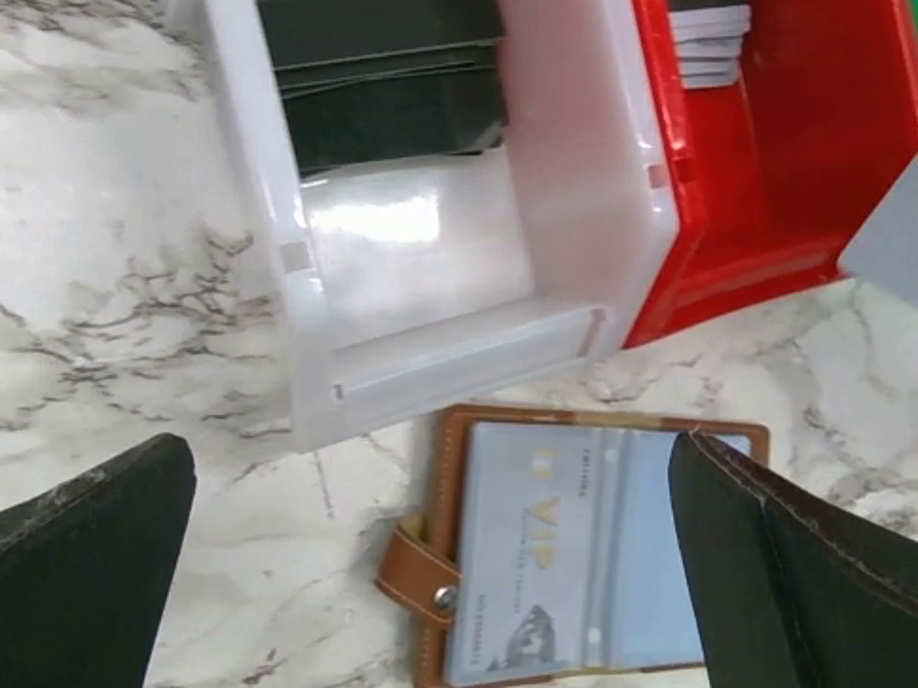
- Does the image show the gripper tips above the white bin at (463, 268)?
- No.
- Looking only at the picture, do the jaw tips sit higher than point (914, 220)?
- No.
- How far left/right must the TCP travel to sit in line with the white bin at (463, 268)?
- Around 0.004 metres to the right.
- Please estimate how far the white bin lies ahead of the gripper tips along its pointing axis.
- Approximately 0.136 metres.
